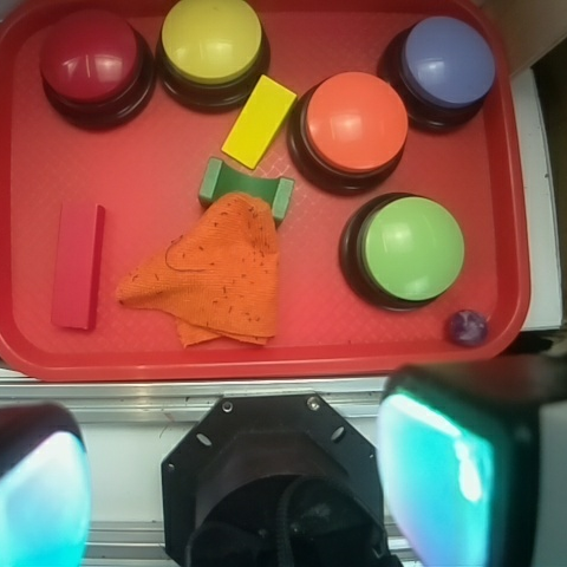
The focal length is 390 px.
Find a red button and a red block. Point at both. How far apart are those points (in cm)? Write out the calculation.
Red button: at (92, 58), depth ≈ 26.0 cm
Red block: at (77, 264), depth ≈ 27.6 cm
Offset in the image plane ≈ 14.3 cm
Depth offset = 27.6 − 26.0 = 1.6 cm
Distance = √(offset in the image plane² + depth offset²) = √(14.3² + 1.6²) = 14.4 cm
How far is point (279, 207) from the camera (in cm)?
26.1
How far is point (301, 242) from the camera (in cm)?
29.2
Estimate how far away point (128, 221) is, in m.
0.29
